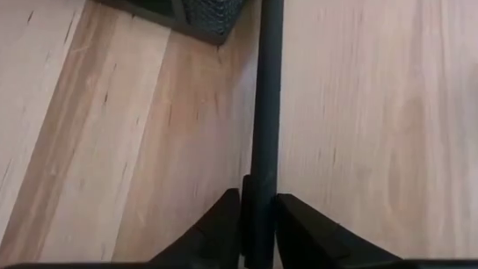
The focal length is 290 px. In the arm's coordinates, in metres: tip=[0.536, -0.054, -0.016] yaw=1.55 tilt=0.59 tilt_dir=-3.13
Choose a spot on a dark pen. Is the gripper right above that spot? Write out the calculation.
Dark pen: pixel (264, 107)
Going straight down, the gripper lands at: (260, 200)
Offset right in the image ≈ -0.001 m
Offset up in the image ≈ 0.027 m
Image right, in the arm's axes = (cos(yaw), sin(yaw)) = (cos(1.55), sin(1.55)) = (0.021, 1.000)
Image up, in the arm's axes = (-sin(yaw), cos(yaw)) = (-1.000, 0.021)
Move = offset right × image right + offset up × image up = -0.001 × (0.021, 1.000) + 0.027 × (-1.000, 0.021) = (-0.027, 0.000) m
New position = tip + move = (0.536, -0.054) + (-0.027, 0.000) = (0.509, -0.054) m
Distance to move = √((-0.027)² + 0.000²) = 0.027 m
Lined up (within 0.02 m)? 0.027 ≥ 0.02, so no
